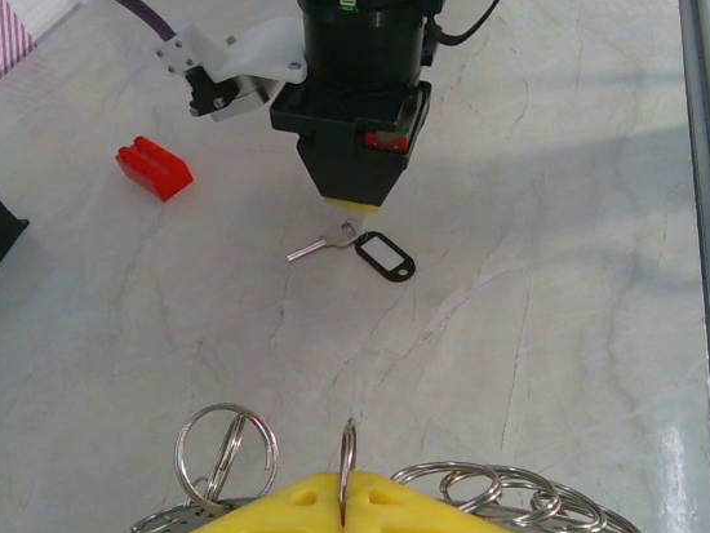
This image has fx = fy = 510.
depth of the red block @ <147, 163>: 40.3 cm
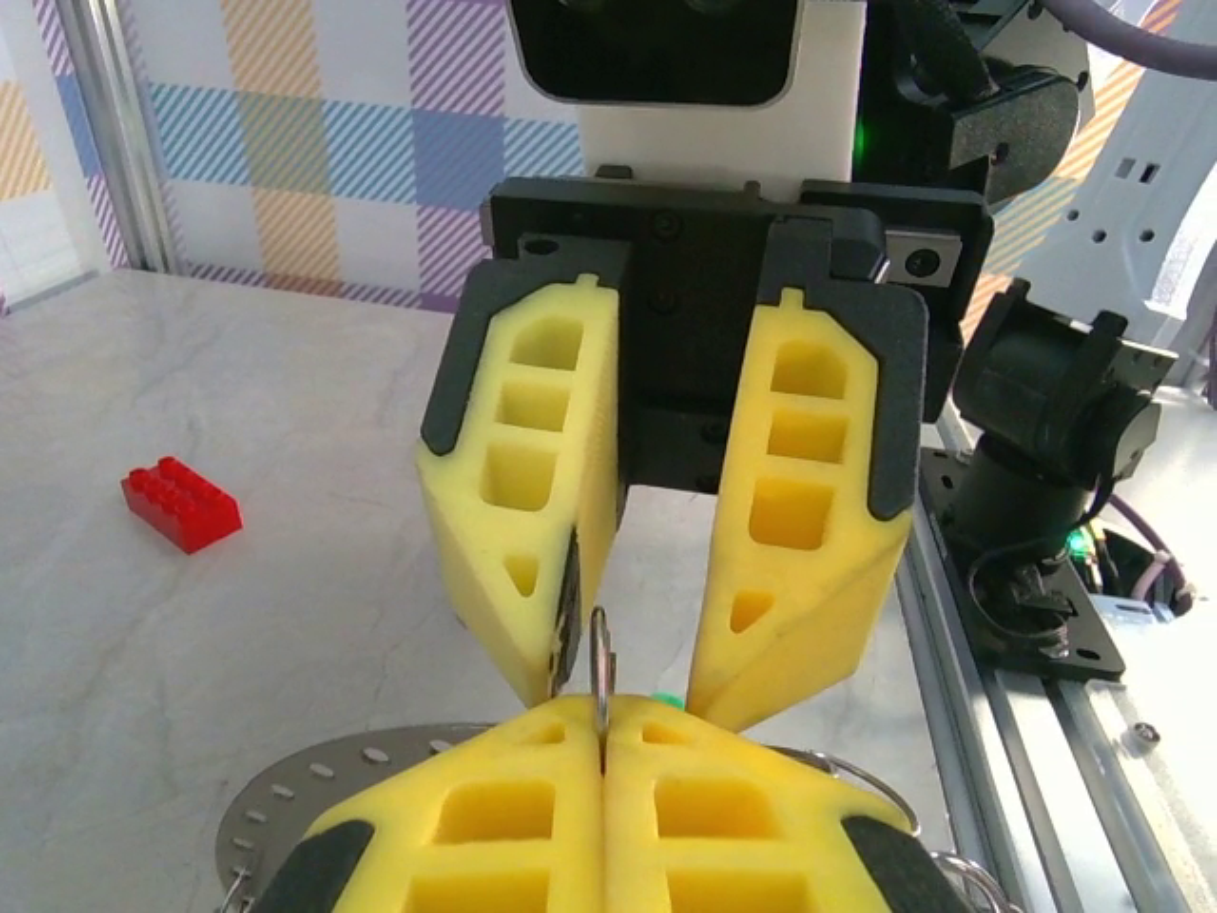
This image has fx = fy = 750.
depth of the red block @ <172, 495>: 39.7 cm
